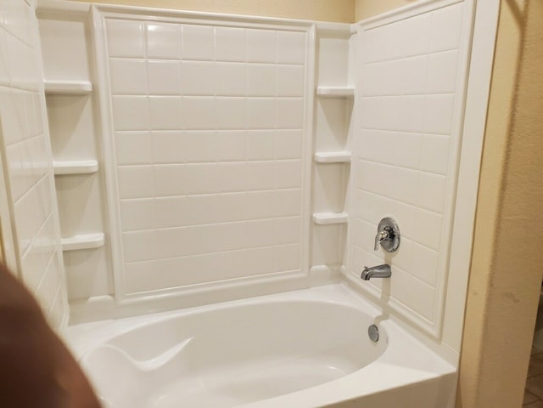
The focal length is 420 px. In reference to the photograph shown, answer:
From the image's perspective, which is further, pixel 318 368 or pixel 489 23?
pixel 318 368

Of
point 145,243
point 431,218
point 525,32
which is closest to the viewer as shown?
point 525,32

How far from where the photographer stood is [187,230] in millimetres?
1720

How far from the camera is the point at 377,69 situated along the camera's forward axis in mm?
1641

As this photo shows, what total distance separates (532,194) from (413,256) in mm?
449

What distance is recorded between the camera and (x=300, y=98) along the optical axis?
1.76 m

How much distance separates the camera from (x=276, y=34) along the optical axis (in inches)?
65.9

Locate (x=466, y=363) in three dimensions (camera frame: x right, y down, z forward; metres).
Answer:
(0.62, 0.50, 1.32)

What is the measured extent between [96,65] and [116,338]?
1005mm

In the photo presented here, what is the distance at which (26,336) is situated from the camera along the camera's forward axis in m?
0.22

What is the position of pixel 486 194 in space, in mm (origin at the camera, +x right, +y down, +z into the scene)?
(617, -28, 1200)

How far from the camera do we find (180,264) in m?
1.74

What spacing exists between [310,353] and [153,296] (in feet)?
2.46

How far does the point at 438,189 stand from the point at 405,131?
26cm

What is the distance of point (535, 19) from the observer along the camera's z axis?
1078 mm

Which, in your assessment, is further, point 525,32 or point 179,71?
point 179,71

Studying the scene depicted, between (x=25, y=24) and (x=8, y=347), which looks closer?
(x=8, y=347)

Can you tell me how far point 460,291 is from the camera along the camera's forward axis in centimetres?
132

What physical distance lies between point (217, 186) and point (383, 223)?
2.24 ft

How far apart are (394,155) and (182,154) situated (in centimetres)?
82

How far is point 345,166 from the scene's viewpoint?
1908 mm

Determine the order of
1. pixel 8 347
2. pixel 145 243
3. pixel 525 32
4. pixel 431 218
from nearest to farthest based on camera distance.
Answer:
pixel 8 347 → pixel 525 32 → pixel 431 218 → pixel 145 243

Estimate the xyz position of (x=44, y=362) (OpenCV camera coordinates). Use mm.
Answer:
(-126, 88, 233)
